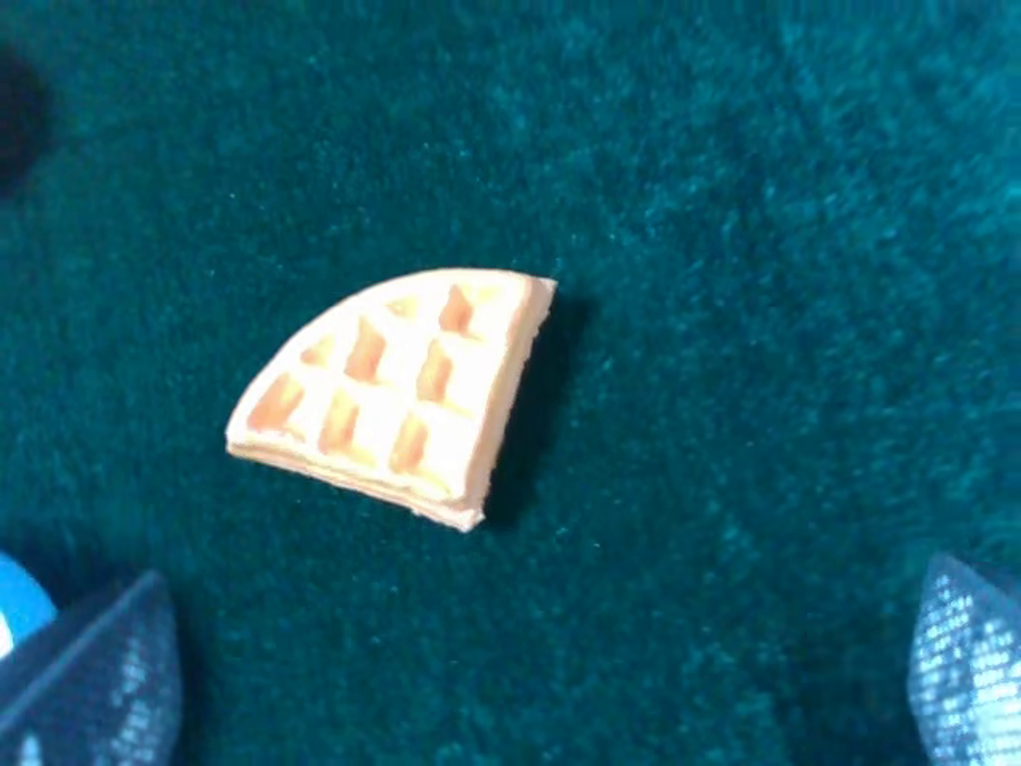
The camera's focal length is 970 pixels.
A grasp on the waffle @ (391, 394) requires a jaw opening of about 7 cm.
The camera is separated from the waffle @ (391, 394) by 30 cm.
